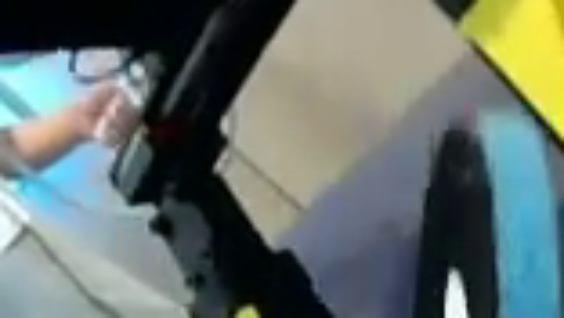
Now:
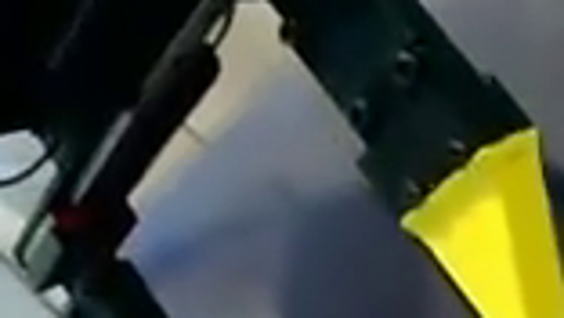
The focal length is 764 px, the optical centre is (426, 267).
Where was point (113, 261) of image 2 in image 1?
[206, 175]
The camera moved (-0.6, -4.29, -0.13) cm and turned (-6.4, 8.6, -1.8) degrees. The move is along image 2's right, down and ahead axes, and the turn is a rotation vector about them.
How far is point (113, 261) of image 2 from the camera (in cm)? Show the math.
Same point in image 1: (206, 175)
Lens distortion: too large to triangulate
Depth by eye ≈ 18.7 cm
